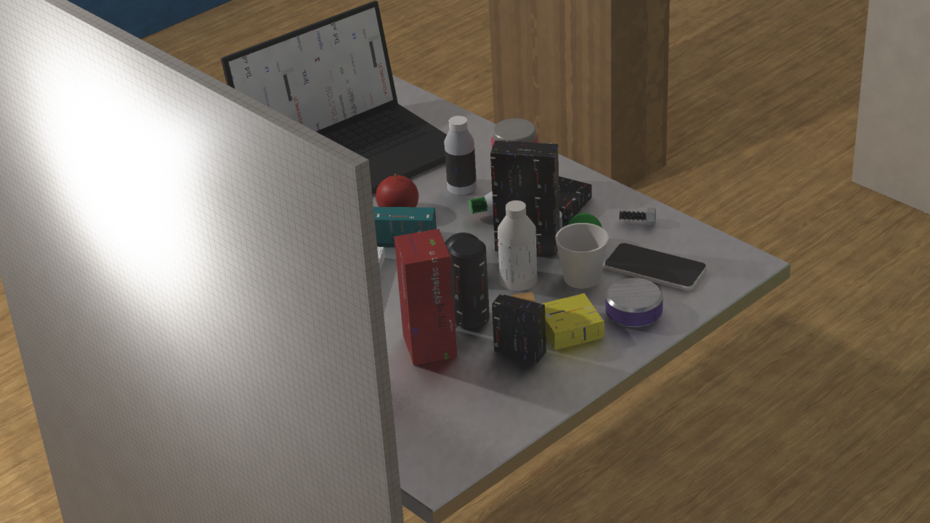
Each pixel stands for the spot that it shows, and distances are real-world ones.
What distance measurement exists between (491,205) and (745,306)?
44.7cm

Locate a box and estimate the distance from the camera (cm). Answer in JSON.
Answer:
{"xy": [426, 296], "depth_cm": 235.6}

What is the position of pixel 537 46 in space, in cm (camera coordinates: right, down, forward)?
(17.7, -52.5, 409.4)

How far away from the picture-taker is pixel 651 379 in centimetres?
355.8

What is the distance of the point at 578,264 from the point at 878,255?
5.190ft

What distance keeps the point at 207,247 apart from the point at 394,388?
386 mm

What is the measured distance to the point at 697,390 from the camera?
352.1 cm

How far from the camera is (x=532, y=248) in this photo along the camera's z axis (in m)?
2.52

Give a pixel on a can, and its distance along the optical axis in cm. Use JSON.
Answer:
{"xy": [470, 282], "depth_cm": 243.1}

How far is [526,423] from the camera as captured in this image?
7.555 ft

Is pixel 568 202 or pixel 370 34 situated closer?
pixel 568 202

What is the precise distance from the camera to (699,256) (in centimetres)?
261.0

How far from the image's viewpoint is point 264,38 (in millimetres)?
4949

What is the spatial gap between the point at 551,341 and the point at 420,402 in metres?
0.22

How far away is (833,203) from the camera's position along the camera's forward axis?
4.08 metres

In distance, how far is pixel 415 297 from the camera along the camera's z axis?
2.35 m

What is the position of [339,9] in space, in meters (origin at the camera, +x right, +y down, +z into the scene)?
(-0.381, -0.768, 5.087)

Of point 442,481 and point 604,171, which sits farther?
point 604,171
